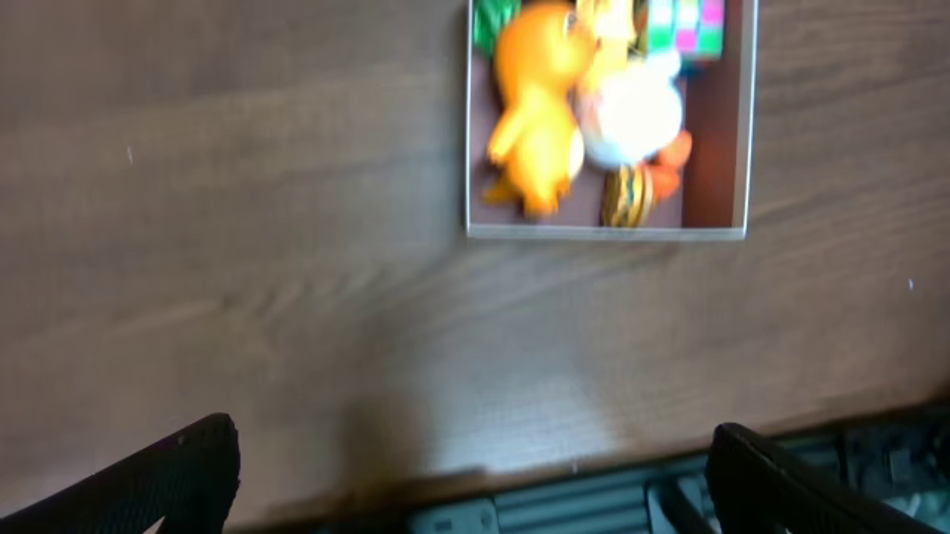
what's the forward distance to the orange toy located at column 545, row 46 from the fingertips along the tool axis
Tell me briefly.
Approx. 27.0cm.
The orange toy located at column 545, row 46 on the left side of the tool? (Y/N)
N
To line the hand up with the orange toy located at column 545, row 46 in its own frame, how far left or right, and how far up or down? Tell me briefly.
It's 4.4cm right and 6.4cm up.
